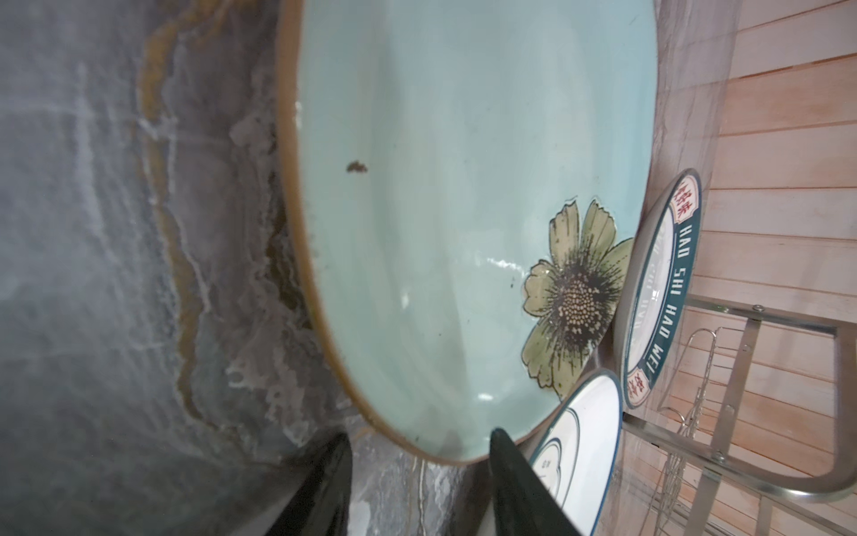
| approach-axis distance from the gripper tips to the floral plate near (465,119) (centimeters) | 3.8 |
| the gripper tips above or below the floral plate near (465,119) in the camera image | below |
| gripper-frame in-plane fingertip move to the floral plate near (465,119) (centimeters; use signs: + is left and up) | [-1.3, 8.6] |
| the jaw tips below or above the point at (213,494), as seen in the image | above |
